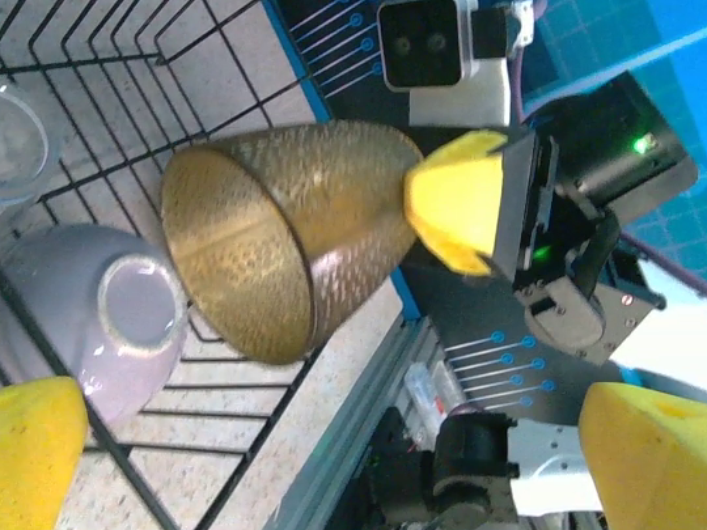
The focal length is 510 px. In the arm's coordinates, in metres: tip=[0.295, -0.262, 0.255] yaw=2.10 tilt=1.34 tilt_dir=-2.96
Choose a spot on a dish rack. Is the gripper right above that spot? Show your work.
Dish rack: pixel (30, 25)
Where the gripper would land: left of the picture
Gap right in the picture ≈ -0.046 m (measured parallel to the ground, though from here the point appears right of the landing spot)
Gap up in the picture ≈ 0.306 m
Picture right, in the arm's axes = (cos(yaw), sin(yaw)) = (cos(2.10), sin(2.10)) = (-0.505, 0.863)
Picture up, in the arm's axes = (-sin(yaw), cos(yaw)) = (-0.863, -0.505)
Move = gap right · picture right + gap up · picture up = -0.046 · (-0.505, 0.863) + 0.306 · (-0.863, -0.505) = (-0.241, -0.194) m
Target = tip + move = (0.295, -0.262) + (-0.241, -0.194) = (0.054, -0.456) m
Distance to move = √((-0.241)² + (-0.194)²) = 0.309 m
Lined up (within 0.02 m)? 0.309 ≥ 0.02, so no
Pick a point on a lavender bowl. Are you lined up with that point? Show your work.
Lavender bowl: pixel (104, 293)
Where the gripper would land: left of the picture
Gap right in the picture ≈ 0.030 m
Gap up in the picture ≈ 0.090 m
Picture right, in the arm's axes = (cos(yaw), sin(yaw)) = (cos(2.10), sin(2.10)) = (-0.505, 0.863)
Picture up, in the arm's axes = (-sin(yaw), cos(yaw)) = (-0.863, -0.505)
Move = gap right · picture right + gap up · picture up = 0.030 · (-0.505, 0.863) + 0.090 · (-0.863, -0.505) = (-0.093, -0.020) m
Target = tip + move = (0.295, -0.262) + (-0.093, -0.020) = (0.202, -0.282) m
Distance to move = √((-0.093)² + (-0.020)²) = 0.095 m
Lined up (within 0.02 m)? 0.095 ≥ 0.02, so no
